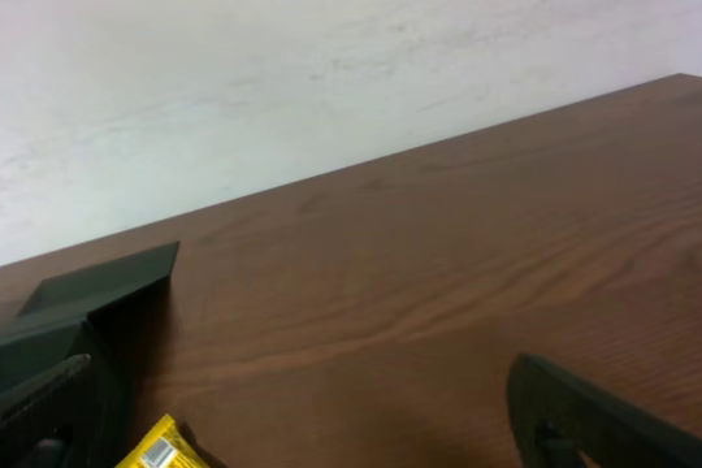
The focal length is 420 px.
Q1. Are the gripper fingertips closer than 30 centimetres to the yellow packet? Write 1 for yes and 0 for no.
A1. 1

